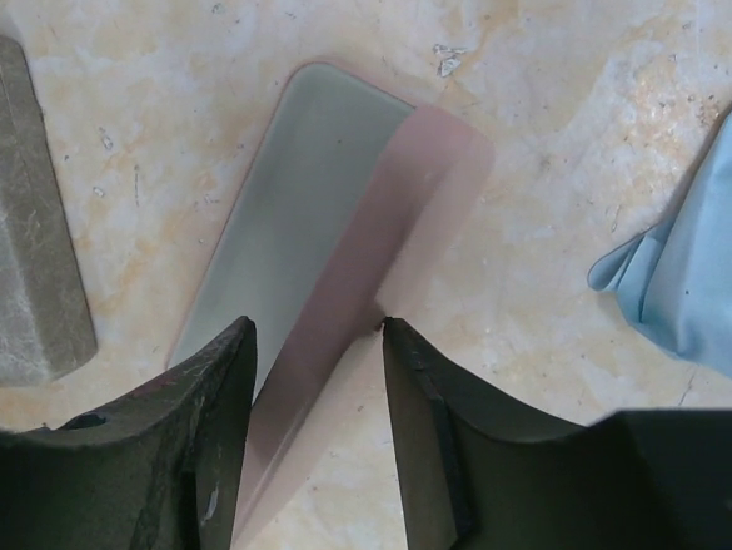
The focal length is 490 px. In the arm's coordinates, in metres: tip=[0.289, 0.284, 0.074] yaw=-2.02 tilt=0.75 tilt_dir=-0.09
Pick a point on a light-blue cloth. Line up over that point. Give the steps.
Light-blue cloth: pixel (670, 277)
Spot straight below the gripper: (323, 326)
Offset right in the picture ≈ 0.107 m
Offset up in the picture ≈ 0.013 m
Picture right, in the arm's axes = (cos(yaw), sin(yaw)) = (cos(-2.02), sin(-2.02)) = (-0.434, -0.901)
Picture up, in the arm's axes = (-sin(yaw), cos(yaw)) = (0.901, -0.434)
Move = offset right * picture right + offset up * picture up = 0.107 * (-0.434, -0.901) + 0.013 * (0.901, -0.434) = (-0.035, -0.102) m
New position = tip + move = (0.289, 0.284) + (-0.035, -0.102) = (0.254, 0.182) m
Length of the move = sqrt((-0.035)^2 + (-0.102)^2) = 0.108 m
Lined up to begin with (within 0.02 m)? 0.108 >= 0.02, so no
